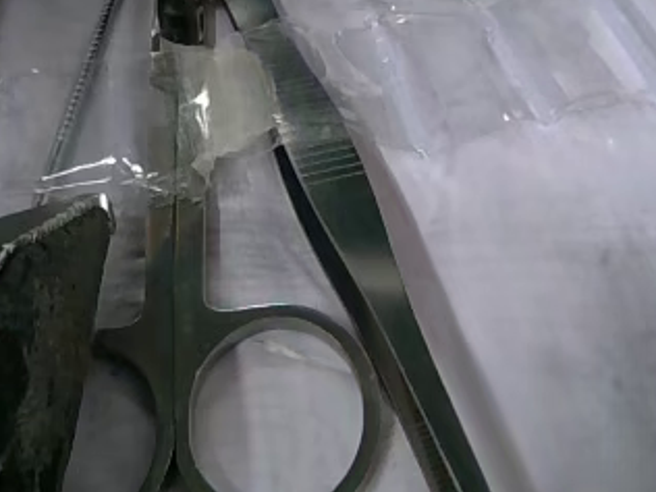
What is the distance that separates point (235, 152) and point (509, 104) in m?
0.040

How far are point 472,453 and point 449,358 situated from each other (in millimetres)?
11

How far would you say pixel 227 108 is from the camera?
0.389 ft

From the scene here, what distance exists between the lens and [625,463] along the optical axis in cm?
8.6

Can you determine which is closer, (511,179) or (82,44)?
(511,179)

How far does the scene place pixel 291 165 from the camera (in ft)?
0.370

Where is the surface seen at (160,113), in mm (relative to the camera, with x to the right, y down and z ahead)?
(-25, -20, 119)

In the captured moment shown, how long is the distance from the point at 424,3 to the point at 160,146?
5.1 centimetres

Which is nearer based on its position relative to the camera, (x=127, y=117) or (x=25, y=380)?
(x=25, y=380)

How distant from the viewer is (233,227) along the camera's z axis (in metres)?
0.106

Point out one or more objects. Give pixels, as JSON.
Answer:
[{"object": "clear pocket strip", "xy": [194, 125]}]

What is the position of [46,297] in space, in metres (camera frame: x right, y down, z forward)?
(-0.028, 0.005, 0.081)

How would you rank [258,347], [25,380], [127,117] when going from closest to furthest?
[25,380] < [258,347] < [127,117]

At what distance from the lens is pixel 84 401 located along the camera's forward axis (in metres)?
0.093

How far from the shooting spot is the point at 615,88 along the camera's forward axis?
4.67 inches

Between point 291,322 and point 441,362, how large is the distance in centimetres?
1.8

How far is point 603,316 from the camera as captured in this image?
3.79 inches

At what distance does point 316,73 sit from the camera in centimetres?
12.3
